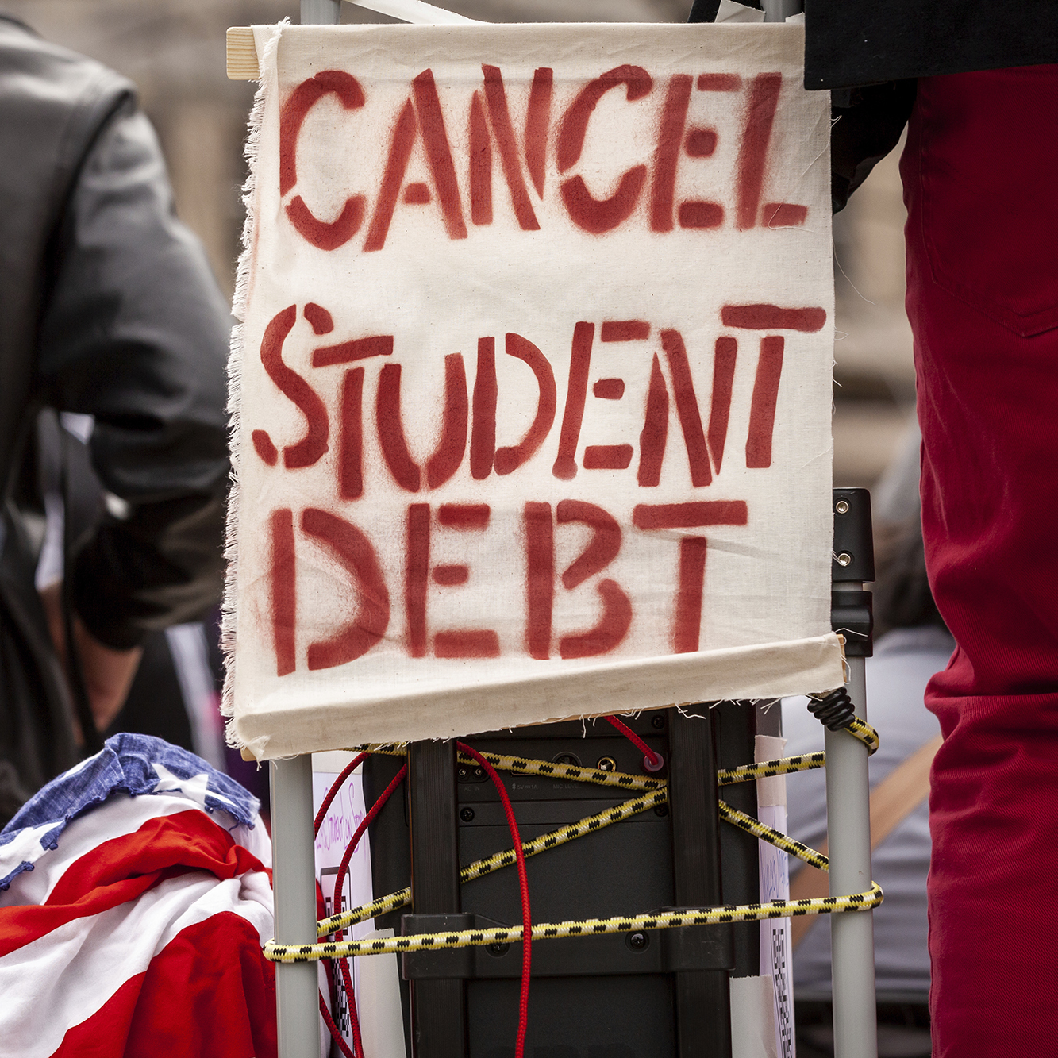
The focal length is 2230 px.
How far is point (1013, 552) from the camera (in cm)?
105.4
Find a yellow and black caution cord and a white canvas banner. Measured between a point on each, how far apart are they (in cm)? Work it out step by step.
Yellow and black caution cord: at (579, 829), depth ≈ 110.6 cm
White canvas banner: at (526, 380), depth ≈ 111.1 cm
Offset in the image plane ≈ 22.5 cm
Depth offset = 111.1 - 110.6 = 0.5 cm
Distance = √(offset in the image plane² + depth offset²) = √(22.5² + 0.5²) = 22.5 cm
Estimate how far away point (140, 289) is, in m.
1.68
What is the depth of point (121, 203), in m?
1.70
